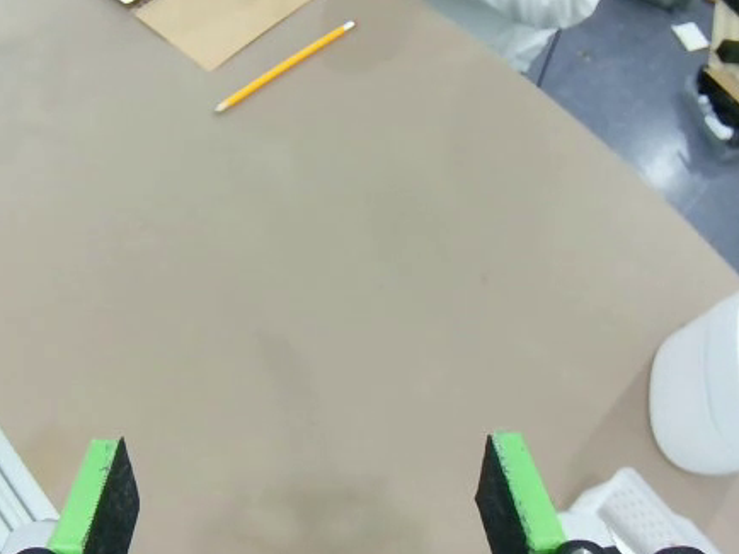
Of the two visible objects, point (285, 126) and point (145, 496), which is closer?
point (145, 496)

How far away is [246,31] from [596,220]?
40.0cm

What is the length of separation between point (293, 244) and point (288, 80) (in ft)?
0.581

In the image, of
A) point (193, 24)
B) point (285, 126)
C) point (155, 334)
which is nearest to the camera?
point (155, 334)

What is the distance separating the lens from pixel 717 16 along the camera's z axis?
1.986m

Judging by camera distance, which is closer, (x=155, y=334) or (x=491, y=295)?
(x=155, y=334)

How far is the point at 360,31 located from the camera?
2.023 feet

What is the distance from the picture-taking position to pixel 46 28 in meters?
0.592

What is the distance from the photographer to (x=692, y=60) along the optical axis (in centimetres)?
190.0

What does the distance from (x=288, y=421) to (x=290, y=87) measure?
1.044 ft

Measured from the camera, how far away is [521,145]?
1.906ft

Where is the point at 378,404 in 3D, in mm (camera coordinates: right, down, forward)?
(8, 99, 476)

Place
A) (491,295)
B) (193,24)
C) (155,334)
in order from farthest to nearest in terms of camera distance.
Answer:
(193,24) → (491,295) → (155,334)

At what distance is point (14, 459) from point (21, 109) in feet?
1.198

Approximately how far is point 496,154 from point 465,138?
0.107ft

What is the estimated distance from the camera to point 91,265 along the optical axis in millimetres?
495

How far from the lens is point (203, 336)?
0.483 m

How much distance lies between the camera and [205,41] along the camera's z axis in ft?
1.947

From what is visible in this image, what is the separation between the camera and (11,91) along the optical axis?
0.556 meters

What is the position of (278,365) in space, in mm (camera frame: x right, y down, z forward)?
(-71, 70, 480)

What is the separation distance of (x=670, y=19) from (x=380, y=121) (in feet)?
6.411

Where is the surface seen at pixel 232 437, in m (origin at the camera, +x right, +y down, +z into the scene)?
(-0.104, 0.123, 0.456)

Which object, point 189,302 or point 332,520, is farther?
point 189,302
